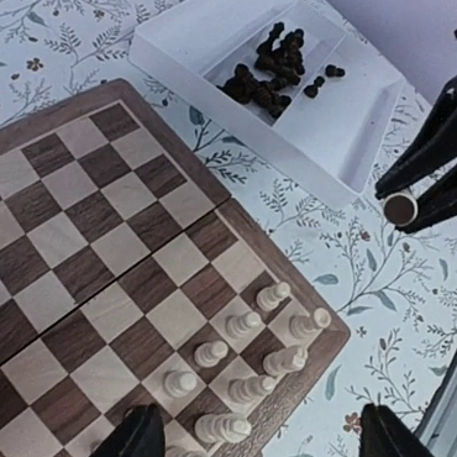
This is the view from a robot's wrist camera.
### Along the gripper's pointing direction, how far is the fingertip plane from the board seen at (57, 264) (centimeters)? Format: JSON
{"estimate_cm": 14.0}

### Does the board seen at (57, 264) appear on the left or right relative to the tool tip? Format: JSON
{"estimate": "left"}

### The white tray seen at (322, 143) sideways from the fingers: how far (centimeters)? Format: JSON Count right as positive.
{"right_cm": 6.5}

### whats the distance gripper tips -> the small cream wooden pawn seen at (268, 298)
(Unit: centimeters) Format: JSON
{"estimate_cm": 19.1}

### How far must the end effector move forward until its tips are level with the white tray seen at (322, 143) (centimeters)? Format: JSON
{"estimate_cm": 37.0}

